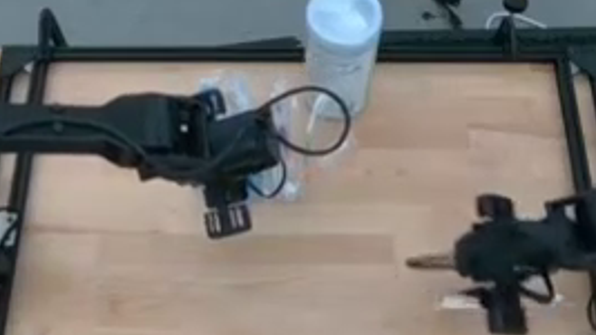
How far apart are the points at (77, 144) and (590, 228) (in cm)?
54.4
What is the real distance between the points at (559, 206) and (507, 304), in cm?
14.9
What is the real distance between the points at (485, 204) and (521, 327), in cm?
15.6
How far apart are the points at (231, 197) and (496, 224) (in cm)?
31.5
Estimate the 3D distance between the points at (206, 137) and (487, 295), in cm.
40.9
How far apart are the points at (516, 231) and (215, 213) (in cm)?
35.0
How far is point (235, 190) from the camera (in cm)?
87.6
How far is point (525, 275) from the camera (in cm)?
85.0
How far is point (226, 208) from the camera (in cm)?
86.4
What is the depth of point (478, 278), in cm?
82.7
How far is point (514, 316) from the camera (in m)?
0.86
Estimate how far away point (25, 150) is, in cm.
69.2
